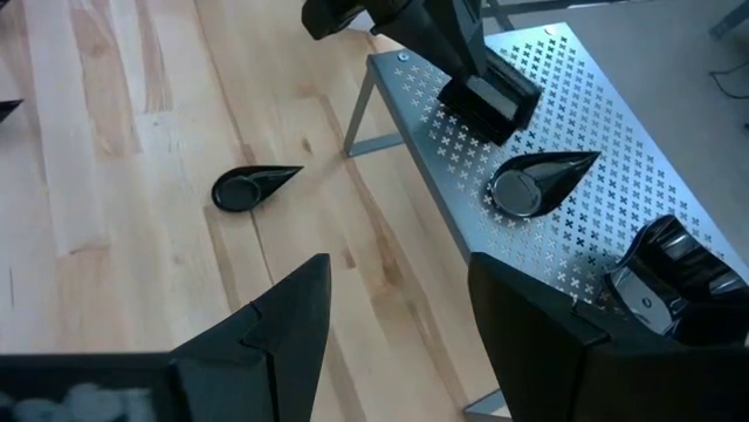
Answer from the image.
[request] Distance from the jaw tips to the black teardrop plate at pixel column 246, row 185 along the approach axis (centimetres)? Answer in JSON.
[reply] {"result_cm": 28.8}
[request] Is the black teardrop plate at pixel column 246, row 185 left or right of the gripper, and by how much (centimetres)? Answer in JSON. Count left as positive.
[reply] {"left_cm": 14.4}
